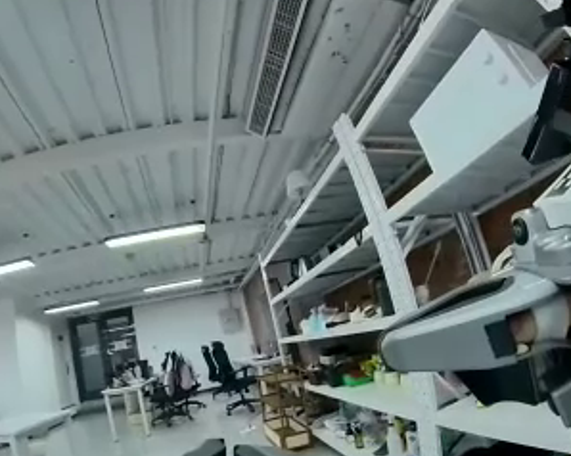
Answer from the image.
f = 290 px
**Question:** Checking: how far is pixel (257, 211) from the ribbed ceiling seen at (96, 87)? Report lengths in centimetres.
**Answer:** around 289.4 cm

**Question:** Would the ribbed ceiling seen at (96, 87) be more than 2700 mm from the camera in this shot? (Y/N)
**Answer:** N

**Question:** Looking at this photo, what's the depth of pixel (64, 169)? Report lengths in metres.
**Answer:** around 1.972 m

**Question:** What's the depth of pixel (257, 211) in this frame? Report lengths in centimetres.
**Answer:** around 440.1 cm

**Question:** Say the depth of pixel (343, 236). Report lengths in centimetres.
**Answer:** around 270.5 cm

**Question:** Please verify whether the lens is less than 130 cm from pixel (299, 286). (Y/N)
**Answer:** N

